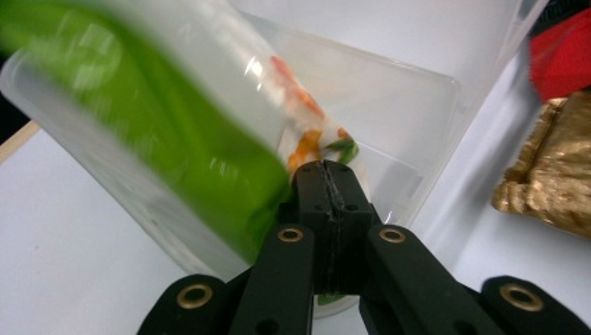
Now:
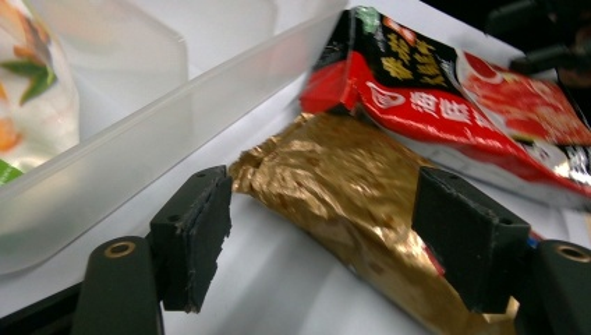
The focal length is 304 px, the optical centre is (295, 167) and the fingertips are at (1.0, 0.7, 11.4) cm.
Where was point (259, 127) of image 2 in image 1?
[488, 125]
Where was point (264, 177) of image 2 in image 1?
[541, 194]
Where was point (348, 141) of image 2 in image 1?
out of view
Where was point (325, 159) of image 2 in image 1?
out of view
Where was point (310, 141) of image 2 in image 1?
[584, 139]
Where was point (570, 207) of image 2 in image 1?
out of view
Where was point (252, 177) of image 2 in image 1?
[525, 195]
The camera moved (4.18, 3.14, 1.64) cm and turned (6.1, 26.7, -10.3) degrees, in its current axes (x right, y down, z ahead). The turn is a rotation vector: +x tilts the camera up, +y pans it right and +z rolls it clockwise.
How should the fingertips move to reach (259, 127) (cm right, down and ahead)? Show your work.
In image 1: (488, 125)
Lens distortion: small
Without the rotation = (488, 125) rotated by (-6.1, -26.7, 10.3) degrees = (326, 180)
Parallax in x = 326 - 259 = 67 px
Pixels from centre = 326 - 295 = 31 px
Depth = (focal length × move right - pixels from centre × move ahead) / parallax = (304 × 4.18 - 31 × 1.64) / 67 = (1270.72 - 50.84) / 67 = 1219.88 / 67 = 18.2 cm
Right of the camera = (x - centre x) × depth / focal length = (259 - 295) × 18.2 / 304 = -2.2 cm
Down from the camera = (y - centre y) × depth / focal length = (127 - 167) × 18.2 / 304 = -2.4 cm
Offset = (right, down, depth) - fingertips = (-2.2, -2.4, 18.2) - (1.0, 0.7, 11.4) = (-3.2, -3.1, 6.8) cm
Is that point where the fingertips would close? no
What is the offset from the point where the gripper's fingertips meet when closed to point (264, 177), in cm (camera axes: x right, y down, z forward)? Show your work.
In image 1: (541, 194)
Lens distortion: small
Without the rotation = (541, 194) rotated by (-6.1, -26.7, 10.3) degrees = (355, 243)
Parallax in x = 355 - 264 = 91 px
Pixels from centre = 355 - 295 = 60 px
Depth = (focal length × move right - pixels from centre × move ahead) / parallax = (304 × 4.18 - 60 × 1.64) / 91 = (1270.72 - 98.4) / 91 = 1172.32 / 91 = 12.9 cm
Right of the camera = (x - centre x) × depth / focal length = (264 - 295) × 12.9 / 304 = -1.3 cm
Down from the camera = (y - centre y) × depth / focal length = (177 - 167) × 12.9 / 304 = 0.4 cm
Offset = (right, down, depth) - fingertips = (-1.3, 0.4, 12.9) - (1.0, 0.7, 11.4) = (-2.3, -0.3, 1.5) cm
Is that point where the fingertips would close? no
